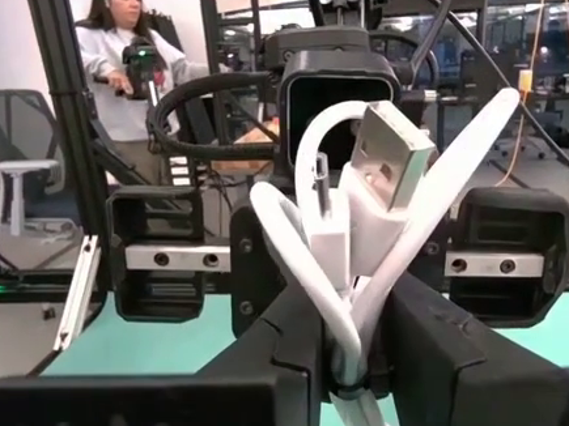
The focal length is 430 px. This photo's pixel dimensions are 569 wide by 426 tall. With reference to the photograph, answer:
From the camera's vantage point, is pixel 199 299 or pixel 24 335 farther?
pixel 24 335

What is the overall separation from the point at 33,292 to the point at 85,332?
6.87 inches

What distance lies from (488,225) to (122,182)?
0.50 m

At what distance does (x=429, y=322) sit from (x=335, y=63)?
0.12 m

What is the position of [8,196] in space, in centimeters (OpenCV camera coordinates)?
(-136.8, -8.1, 222.7)

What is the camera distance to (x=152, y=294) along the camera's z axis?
0.594 feet

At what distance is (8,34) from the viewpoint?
332.5cm

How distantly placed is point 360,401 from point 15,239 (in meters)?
2.54

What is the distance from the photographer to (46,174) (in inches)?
95.12

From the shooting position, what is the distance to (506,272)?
0.17 meters

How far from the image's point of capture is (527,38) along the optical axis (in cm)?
384.7

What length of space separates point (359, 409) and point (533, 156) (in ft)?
15.77

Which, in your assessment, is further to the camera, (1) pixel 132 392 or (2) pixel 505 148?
(2) pixel 505 148

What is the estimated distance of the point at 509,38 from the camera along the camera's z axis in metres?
3.88

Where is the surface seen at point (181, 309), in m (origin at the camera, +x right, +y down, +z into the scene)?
(-0.041, 0.039, 0.176)

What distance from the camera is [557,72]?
12.693 ft

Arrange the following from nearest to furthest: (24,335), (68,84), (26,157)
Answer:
(68,84)
(24,335)
(26,157)

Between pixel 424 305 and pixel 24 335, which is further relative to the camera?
pixel 24 335

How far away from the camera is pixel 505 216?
0.540 ft

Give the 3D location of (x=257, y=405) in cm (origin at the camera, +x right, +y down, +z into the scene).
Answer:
(-0.2, 1.6, 3.5)

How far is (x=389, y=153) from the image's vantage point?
0.08m

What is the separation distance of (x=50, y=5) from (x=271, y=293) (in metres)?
0.51

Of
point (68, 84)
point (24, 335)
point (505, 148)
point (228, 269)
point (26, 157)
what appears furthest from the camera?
point (505, 148)
